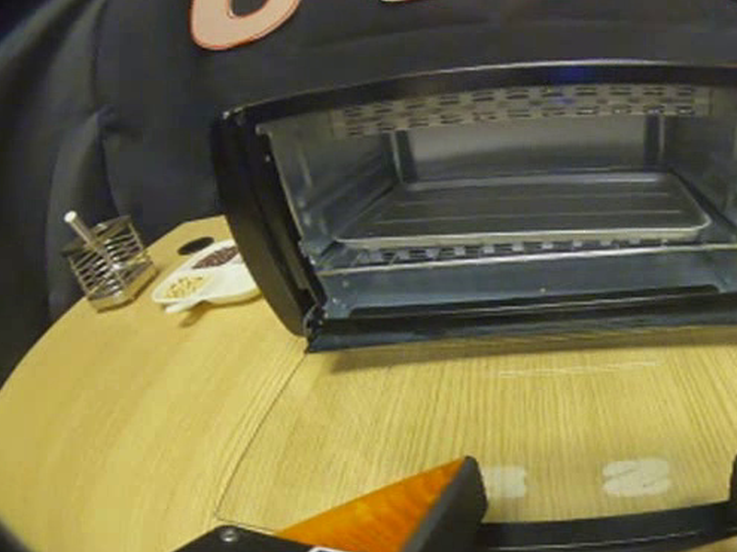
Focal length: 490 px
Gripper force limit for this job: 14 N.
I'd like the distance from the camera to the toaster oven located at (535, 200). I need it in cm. Around 36.4 cm.
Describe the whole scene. An open toaster oven with a metal tray inside stands on a light wooden table. To its left are a white divided dish holding small pieces of food and a metal wire holder with a rod in it. Dark fabric hangs behind, and black and orange gripper parts show at the bottom.
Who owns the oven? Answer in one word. Unknown
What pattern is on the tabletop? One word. Woodgrain
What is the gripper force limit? The gripper force limit is 14 N.
